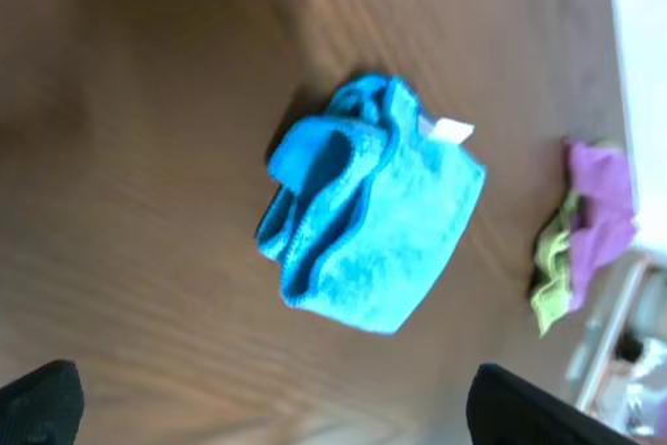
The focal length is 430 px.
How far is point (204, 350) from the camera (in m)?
0.223
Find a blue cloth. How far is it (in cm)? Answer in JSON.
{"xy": [361, 228], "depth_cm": 21.5}
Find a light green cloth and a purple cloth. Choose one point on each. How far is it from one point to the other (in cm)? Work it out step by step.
Light green cloth: pixel (552, 289), depth ≈ 53.3 cm
Purple cloth: pixel (599, 165), depth ≈ 48.8 cm
Offset in the image plane ≈ 15.2 cm
Depth offset = 53.3 − 48.8 = 4.5 cm
Total distance = √(offset in the image plane² + depth offset²) = √(15.2² + 4.5²) = 15.9 cm
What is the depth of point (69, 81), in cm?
15.0
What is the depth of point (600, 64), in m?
0.505
